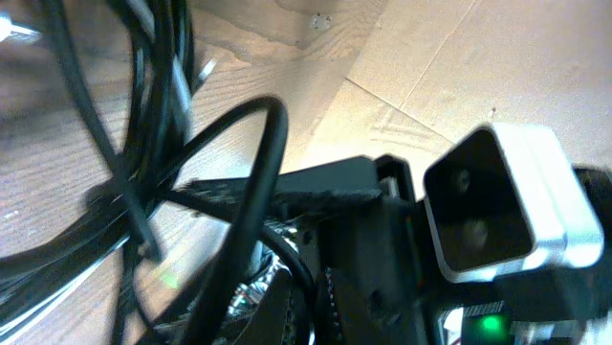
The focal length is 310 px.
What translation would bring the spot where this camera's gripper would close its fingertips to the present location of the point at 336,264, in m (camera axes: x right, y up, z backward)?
(0.015, -0.009, -0.053)

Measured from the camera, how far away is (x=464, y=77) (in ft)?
2.57

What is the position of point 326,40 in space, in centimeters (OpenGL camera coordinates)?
(2.6, 18.0, -42.0)

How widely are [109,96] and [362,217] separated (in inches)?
4.70

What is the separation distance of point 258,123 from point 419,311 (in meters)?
0.26

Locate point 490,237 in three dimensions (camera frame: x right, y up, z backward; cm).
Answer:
(5.4, -1.9, -9.2)

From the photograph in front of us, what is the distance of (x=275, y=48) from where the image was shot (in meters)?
0.27

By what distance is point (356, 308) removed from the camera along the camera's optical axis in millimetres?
68

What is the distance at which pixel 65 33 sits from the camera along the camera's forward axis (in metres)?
0.10

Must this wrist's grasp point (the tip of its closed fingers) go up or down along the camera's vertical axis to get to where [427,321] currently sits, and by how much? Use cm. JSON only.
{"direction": "down", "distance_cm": 2.7}

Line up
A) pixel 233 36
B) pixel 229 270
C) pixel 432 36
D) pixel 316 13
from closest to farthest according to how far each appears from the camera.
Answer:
pixel 229 270 → pixel 233 36 → pixel 316 13 → pixel 432 36

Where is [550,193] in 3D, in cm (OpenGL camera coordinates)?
(6.4, -0.5, -8.1)

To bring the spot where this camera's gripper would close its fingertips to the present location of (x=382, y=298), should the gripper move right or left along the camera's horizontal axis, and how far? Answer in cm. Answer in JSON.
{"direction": "right", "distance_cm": 3.1}

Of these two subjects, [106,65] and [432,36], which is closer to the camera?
[106,65]

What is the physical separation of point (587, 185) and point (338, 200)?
0.08m

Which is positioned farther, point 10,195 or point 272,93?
point 272,93

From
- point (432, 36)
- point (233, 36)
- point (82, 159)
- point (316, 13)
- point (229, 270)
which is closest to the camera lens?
point (229, 270)

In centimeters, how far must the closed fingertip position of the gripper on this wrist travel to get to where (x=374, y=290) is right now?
4.4

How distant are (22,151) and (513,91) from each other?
927mm

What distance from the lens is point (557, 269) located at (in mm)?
79

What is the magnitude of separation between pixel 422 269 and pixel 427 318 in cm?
1.9

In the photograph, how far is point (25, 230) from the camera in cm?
12.7

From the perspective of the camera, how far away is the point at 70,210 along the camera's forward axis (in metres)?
0.14

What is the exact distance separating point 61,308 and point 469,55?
876 millimetres

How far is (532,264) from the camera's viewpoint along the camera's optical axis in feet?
0.27

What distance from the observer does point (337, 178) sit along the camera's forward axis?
132 millimetres

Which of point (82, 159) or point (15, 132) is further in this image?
point (82, 159)
